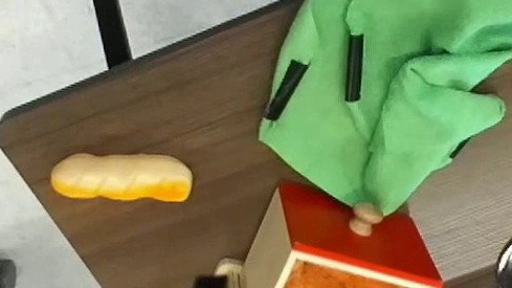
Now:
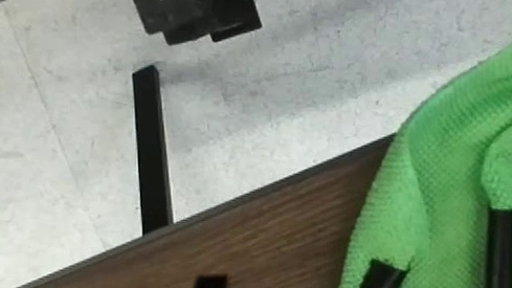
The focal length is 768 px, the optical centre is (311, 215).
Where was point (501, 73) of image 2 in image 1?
out of view
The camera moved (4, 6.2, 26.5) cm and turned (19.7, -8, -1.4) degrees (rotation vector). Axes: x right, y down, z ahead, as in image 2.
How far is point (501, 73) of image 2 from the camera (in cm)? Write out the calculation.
Same point in image 1: out of view, so can't triangulate
Estimated depth ≈ 23.9 cm
